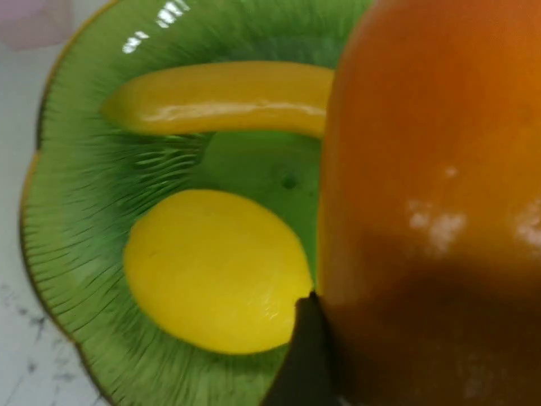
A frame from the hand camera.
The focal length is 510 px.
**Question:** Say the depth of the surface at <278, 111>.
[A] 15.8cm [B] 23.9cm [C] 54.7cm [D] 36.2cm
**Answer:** [B] 23.9cm

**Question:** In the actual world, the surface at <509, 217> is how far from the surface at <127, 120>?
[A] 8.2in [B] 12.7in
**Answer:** [A] 8.2in

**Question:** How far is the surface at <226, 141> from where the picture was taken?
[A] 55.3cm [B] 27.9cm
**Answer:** [B] 27.9cm

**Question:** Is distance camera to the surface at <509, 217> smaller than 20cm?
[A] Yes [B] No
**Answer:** [A] Yes

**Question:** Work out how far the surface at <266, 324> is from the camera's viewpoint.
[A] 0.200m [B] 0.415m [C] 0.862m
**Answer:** [A] 0.200m

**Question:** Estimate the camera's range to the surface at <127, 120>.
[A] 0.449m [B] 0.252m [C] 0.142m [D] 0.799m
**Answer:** [B] 0.252m

